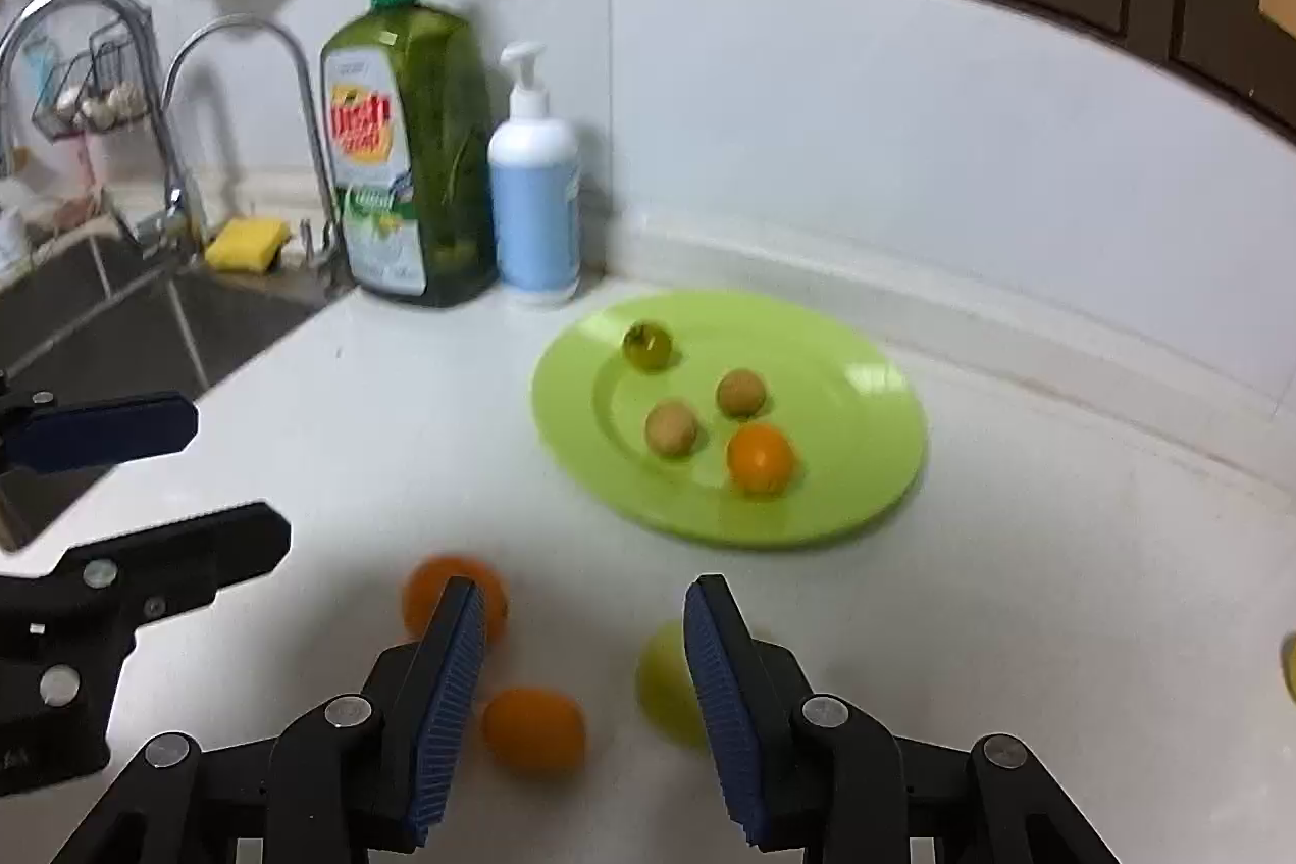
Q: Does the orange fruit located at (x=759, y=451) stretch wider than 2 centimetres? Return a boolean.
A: true
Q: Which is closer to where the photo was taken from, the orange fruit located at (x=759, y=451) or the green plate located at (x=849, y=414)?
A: orange fruit
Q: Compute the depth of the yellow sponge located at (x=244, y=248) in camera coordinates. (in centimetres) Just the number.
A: 57
